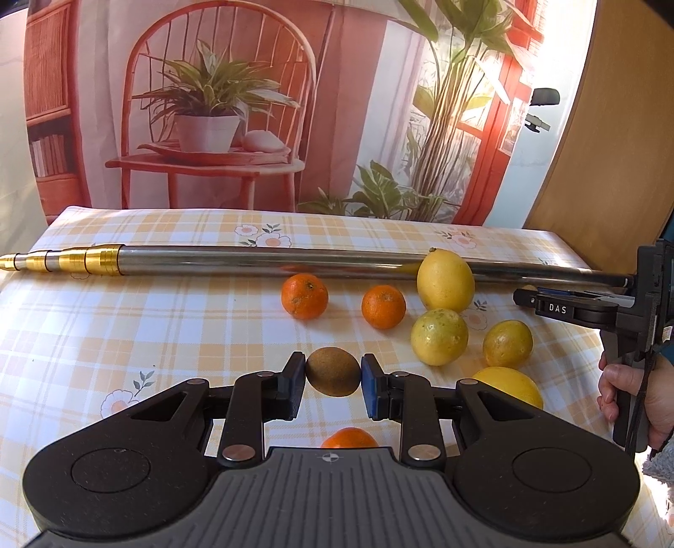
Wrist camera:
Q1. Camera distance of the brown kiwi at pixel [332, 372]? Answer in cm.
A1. It's 13.4 centimetres away.

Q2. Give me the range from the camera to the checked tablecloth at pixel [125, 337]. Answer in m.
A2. It's about 0.208 metres away.

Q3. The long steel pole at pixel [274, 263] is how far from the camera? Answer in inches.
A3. The depth is 10.9 inches.

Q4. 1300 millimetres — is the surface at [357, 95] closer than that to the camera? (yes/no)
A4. Yes.

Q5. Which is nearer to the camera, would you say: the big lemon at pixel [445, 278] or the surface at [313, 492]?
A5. The surface at [313, 492], by the look of it.

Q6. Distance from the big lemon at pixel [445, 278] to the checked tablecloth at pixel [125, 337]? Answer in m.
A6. Looks like 0.271 metres.

